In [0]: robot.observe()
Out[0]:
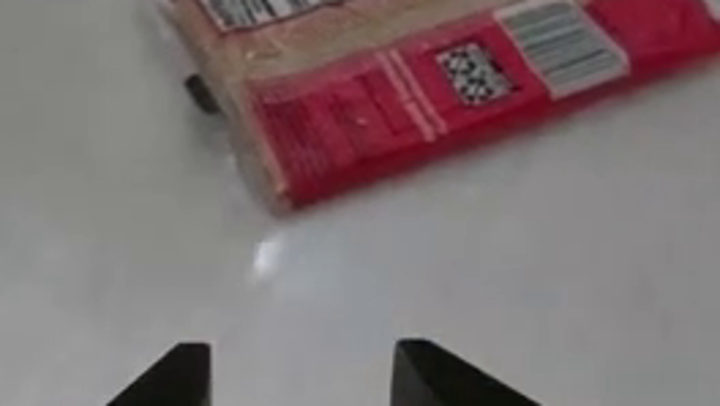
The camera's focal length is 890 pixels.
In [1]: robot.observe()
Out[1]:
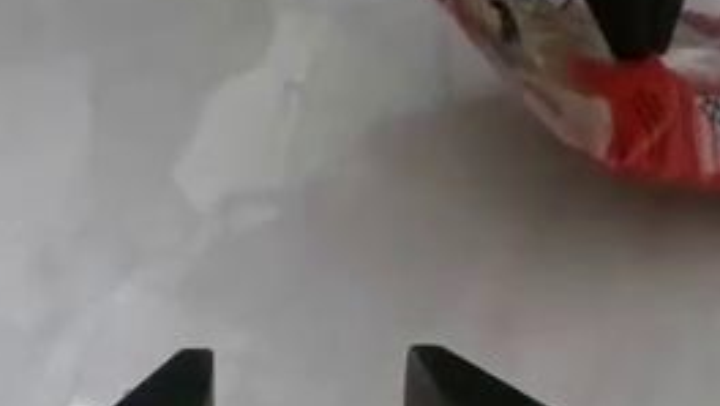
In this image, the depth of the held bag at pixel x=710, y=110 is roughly 26.5 cm.
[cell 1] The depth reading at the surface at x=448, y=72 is 31.2 cm.
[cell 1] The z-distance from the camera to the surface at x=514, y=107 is 30.5 cm.
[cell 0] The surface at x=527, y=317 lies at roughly 24.7 cm from the camera.
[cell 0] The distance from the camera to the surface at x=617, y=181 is 27.4 cm.
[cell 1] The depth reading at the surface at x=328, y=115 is 27.9 cm.
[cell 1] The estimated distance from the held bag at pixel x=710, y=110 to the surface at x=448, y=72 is 8.4 cm.
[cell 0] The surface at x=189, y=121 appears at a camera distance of 27.9 cm.
